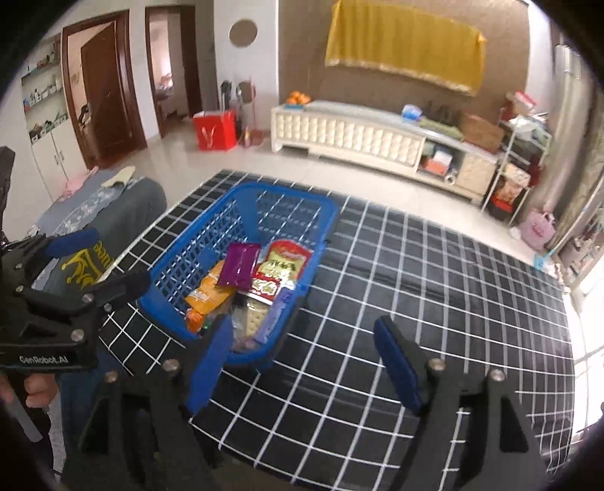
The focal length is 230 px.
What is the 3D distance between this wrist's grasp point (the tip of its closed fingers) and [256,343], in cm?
18.0

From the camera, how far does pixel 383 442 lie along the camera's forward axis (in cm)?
21.5

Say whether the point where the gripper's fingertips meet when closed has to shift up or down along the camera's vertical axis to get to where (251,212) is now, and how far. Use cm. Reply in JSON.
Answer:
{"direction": "up", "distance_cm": 11.4}

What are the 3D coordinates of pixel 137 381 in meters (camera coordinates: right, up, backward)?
(-0.061, -0.047, -0.060)

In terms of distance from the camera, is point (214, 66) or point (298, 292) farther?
point (214, 66)

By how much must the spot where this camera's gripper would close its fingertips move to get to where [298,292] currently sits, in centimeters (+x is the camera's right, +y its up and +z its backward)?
(-0.5, 0.0, -9.9)

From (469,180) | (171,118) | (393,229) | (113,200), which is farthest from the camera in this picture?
(171,118)

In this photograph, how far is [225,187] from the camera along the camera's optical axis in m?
0.606

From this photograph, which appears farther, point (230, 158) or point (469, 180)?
point (230, 158)

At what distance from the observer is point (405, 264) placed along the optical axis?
0.423 metres

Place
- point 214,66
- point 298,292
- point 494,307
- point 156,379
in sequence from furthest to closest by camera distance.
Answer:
point 214,66 → point 494,307 → point 298,292 → point 156,379

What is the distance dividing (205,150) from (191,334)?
2199 mm

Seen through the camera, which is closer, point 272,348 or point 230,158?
point 272,348

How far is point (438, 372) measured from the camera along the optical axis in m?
0.066

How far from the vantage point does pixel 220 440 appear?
8.41 inches

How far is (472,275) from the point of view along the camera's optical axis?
404 millimetres

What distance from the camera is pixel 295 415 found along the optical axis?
0.813ft

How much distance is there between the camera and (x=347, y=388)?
0.898 ft

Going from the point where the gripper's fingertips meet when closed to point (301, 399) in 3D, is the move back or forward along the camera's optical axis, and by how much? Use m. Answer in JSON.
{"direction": "forward", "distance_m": 0.134}

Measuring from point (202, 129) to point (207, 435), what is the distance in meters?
2.204

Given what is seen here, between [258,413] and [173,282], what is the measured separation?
212mm

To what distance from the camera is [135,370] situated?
0.262 metres

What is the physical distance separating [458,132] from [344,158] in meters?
0.910

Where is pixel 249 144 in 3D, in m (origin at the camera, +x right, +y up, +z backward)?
(-0.487, 1.019, -1.905)

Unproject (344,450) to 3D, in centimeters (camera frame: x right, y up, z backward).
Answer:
(5.3, -24.4, -21.2)

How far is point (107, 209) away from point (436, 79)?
2.065 m

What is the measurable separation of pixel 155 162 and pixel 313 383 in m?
2.435
